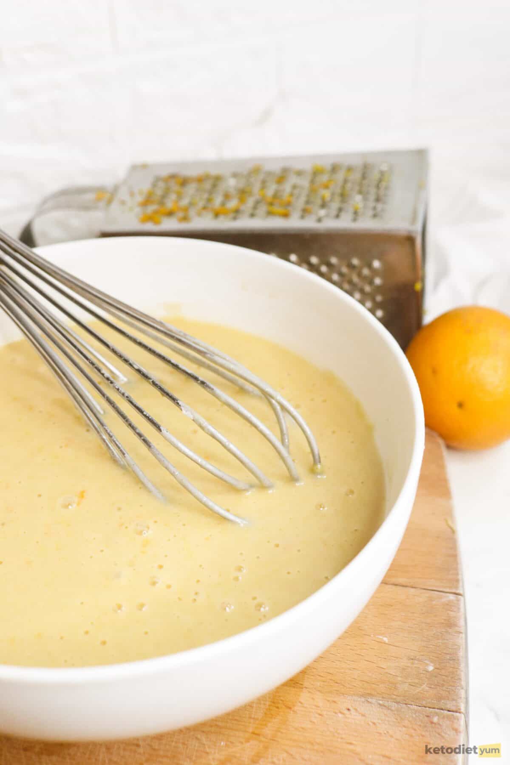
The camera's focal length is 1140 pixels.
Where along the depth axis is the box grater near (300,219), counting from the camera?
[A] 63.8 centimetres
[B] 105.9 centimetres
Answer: A
